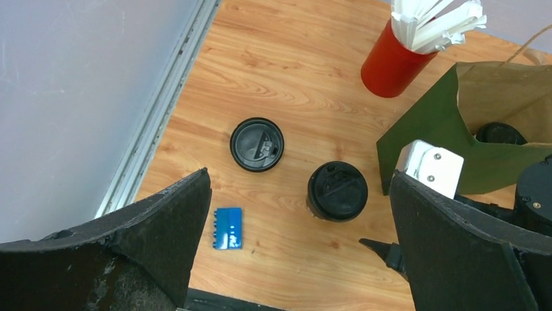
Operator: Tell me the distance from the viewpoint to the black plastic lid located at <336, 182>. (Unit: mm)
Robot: 454
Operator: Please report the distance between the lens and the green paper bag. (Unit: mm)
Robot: 481
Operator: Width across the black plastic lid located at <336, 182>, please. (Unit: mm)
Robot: 87
